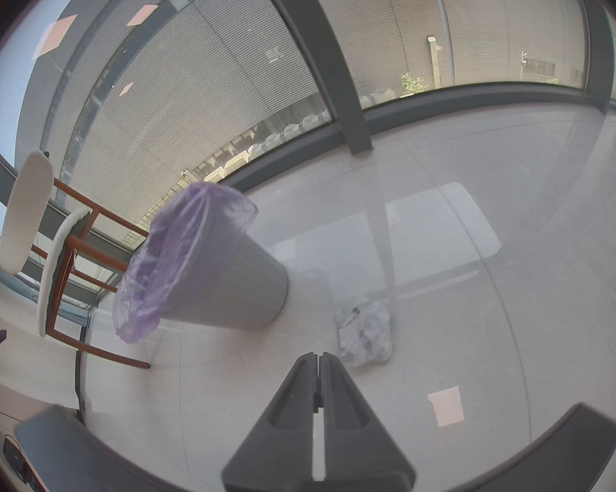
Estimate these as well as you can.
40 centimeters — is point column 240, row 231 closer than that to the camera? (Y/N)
Y
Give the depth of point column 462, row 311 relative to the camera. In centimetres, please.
~23.4 centimeters
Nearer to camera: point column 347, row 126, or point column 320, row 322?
point column 320, row 322
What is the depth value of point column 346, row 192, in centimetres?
~45.7 centimeters
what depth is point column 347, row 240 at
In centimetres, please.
~39.1 centimeters
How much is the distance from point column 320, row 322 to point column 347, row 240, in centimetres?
~17.3 centimeters
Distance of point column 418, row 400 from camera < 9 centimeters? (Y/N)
N
